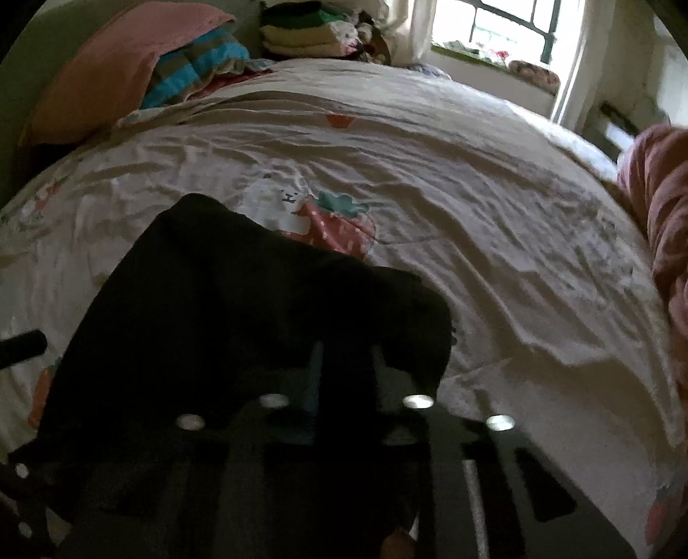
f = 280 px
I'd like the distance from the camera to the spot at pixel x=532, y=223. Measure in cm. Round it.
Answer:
27 cm
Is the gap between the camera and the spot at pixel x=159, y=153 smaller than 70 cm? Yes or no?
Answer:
yes
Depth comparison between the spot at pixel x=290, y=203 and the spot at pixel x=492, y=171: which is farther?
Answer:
the spot at pixel x=492, y=171
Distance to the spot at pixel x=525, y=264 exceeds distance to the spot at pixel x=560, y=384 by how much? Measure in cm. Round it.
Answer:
7 cm
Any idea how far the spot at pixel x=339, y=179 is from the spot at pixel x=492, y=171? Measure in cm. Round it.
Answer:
23 cm
